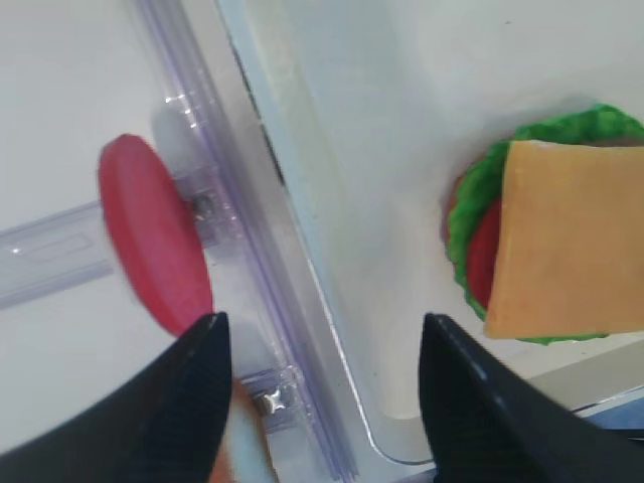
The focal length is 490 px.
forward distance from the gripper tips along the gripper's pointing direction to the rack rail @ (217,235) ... 118 mm
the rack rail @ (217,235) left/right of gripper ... Left
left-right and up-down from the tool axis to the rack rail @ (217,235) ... 51 mm to the left, then 24 mm down
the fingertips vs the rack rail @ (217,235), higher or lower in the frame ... Lower
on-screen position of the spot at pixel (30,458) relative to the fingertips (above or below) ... Below
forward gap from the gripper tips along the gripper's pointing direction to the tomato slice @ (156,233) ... 45 mm
